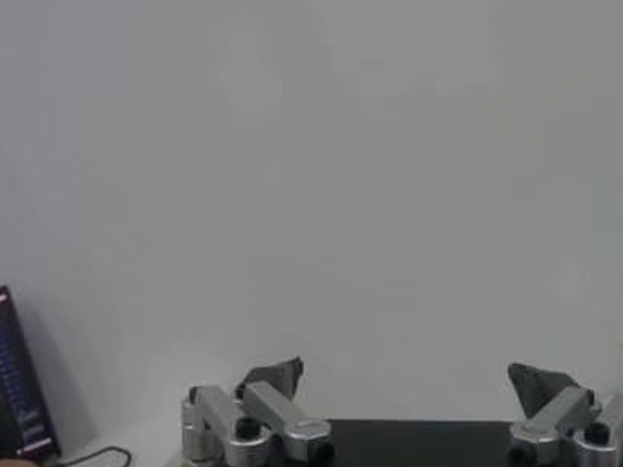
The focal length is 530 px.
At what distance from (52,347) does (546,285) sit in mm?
703

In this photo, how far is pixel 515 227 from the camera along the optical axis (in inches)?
26.56

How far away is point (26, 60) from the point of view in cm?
78.1

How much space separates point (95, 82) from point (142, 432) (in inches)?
18.52

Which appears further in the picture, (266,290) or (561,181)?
(266,290)

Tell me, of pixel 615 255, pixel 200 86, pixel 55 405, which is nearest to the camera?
pixel 615 255

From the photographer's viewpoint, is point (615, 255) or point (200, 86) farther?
point (200, 86)

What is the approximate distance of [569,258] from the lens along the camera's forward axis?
665mm

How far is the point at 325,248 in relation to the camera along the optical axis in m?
0.725

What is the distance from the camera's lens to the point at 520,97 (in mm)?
660

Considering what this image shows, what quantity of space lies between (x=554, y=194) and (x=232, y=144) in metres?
0.433

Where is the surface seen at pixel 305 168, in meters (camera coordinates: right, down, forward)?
(-0.006, -0.087, 0.721)

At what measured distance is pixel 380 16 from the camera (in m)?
0.684

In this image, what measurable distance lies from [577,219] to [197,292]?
20.69 inches

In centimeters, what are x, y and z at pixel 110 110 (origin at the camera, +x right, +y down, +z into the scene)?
(-26.8, -16.6, 76.5)

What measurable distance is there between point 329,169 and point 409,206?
11.8 cm

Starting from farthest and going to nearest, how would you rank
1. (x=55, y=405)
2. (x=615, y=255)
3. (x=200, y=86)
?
(x=55, y=405)
(x=200, y=86)
(x=615, y=255)

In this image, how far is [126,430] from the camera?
771mm

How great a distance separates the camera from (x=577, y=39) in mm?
640

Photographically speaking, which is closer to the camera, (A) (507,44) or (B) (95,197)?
(A) (507,44)

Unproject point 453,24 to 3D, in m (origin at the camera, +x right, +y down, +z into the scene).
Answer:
(0.183, -0.267, 0.668)

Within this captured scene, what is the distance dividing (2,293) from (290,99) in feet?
1.585

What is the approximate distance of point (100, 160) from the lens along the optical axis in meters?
0.774
